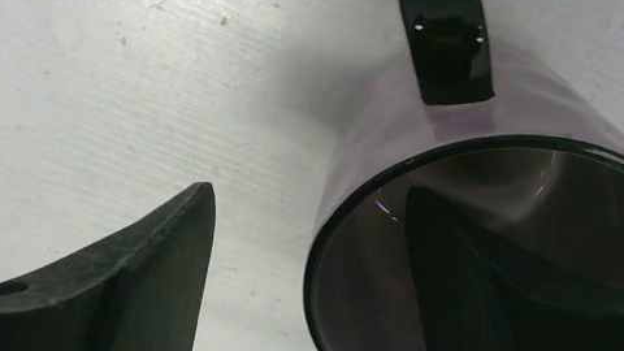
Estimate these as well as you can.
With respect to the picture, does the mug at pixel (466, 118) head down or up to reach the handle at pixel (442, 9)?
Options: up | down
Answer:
up
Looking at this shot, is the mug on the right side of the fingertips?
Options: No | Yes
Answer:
Yes
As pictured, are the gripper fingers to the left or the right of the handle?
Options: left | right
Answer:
left
